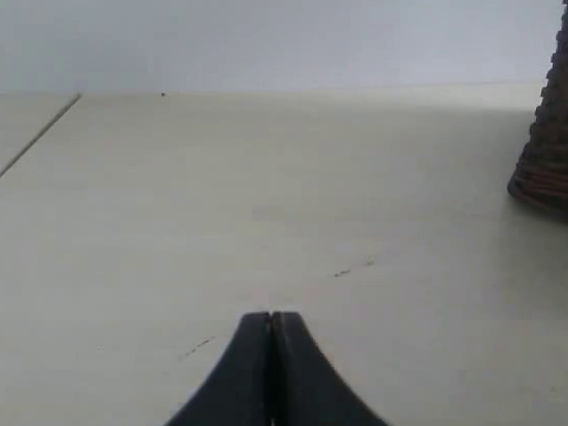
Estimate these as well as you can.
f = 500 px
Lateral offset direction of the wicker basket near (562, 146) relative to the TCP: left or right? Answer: Right.
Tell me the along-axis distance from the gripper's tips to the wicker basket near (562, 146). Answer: About 29.0 centimeters, forward only.
